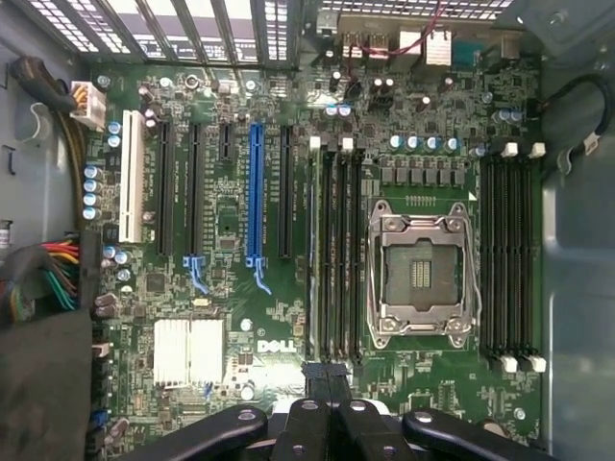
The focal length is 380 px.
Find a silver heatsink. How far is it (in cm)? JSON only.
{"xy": [189, 351], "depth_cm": 24.8}
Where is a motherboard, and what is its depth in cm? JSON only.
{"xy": [289, 318], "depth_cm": 26.0}
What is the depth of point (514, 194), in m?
0.27
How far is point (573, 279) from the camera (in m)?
0.25
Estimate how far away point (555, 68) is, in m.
0.26
